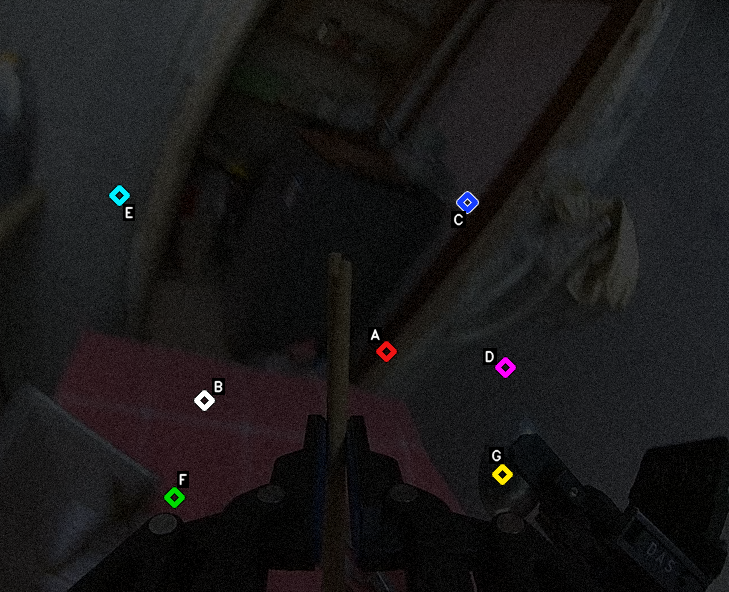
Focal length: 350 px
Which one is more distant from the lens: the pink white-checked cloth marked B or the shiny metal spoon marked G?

The pink white-checked cloth

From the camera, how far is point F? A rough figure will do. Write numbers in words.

Twenty-four centimetres

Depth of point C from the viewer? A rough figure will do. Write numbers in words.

One hundred fifteen centimetres

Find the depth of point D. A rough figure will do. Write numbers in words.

Eighty-three centimetres

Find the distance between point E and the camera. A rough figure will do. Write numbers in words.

Forty-seven centimetres

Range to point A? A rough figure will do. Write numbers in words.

One hundred two centimetres

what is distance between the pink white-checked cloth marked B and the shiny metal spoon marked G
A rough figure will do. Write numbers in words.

Twenty-nine centimetres

